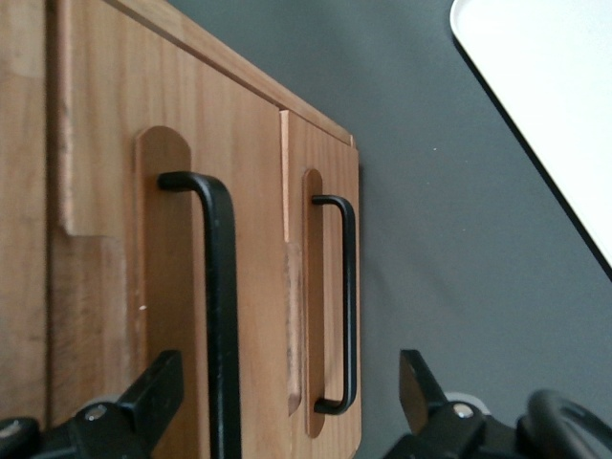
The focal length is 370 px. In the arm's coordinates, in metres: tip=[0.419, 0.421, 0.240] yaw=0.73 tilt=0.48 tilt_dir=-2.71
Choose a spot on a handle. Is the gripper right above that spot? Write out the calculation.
Handle: pixel (220, 231)
Spot straight below the gripper: (411, 280)
Error right in the picture ≈ -0.020 m
Error up in the picture ≈ 0.053 m
Picture right, in the arm's axes = (cos(yaw), sin(yaw)) = (cos(0.73), sin(0.73)) = (0.745, 0.667)
Picture up, in the arm's axes = (-sin(yaw), cos(yaw)) = (-0.667, 0.745)
Move = error right × picture right + error up × picture up = -0.020 × (0.745, 0.667) + 0.053 × (-0.667, 0.745) = (-0.050, 0.026) m
Target = tip + move = (0.419, 0.421) + (-0.050, 0.026) = (0.369, 0.447) m
Length of the move = √((-0.050)² + 0.026²) = 0.056 m
Lined up (within 0.02 m)? 0.056 ≥ 0.02, so no
